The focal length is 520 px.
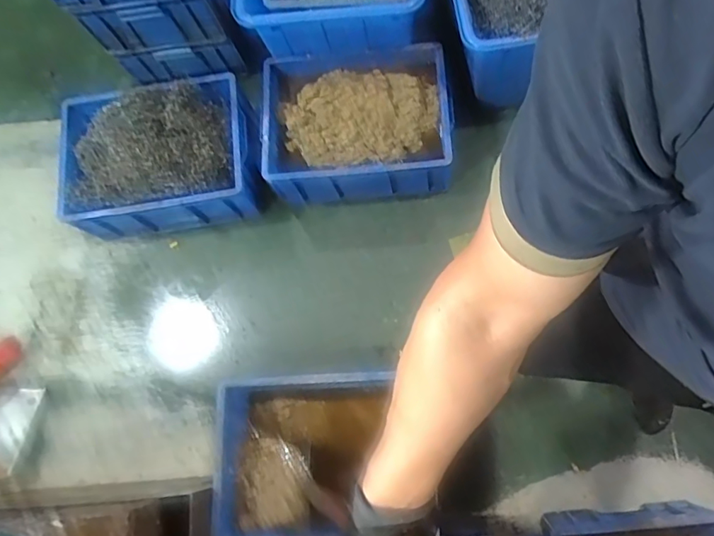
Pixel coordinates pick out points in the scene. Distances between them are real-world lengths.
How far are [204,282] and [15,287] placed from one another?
49.1 centimetres

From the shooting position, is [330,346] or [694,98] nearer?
[694,98]

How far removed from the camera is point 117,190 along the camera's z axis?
1335 mm

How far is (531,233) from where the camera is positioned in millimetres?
292

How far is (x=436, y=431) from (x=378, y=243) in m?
1.02

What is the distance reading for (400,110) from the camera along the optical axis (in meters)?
1.32

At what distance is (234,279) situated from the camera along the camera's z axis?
1.46m

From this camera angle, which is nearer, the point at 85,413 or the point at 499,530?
the point at 499,530

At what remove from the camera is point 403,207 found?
1.44m

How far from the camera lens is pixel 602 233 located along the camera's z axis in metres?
0.27

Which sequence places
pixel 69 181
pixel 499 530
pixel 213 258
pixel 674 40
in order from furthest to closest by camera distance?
1. pixel 213 258
2. pixel 69 181
3. pixel 499 530
4. pixel 674 40

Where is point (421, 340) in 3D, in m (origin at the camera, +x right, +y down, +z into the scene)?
(0.050, 0.055, 0.394)

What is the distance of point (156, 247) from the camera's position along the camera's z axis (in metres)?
1.47

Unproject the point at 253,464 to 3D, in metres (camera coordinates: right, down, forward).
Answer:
(-0.230, 0.446, 1.227)

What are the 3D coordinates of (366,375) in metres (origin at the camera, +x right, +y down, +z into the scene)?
(0.025, 0.238, 1.166)

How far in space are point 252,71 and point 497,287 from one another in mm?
1387

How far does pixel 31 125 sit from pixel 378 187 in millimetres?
958

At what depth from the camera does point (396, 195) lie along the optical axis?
56.88 inches

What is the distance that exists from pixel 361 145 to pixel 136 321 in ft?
2.47

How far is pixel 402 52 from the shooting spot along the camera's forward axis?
1369 millimetres

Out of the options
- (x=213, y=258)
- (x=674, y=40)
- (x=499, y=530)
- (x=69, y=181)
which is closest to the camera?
(x=674, y=40)

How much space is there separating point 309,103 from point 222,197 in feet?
1.05
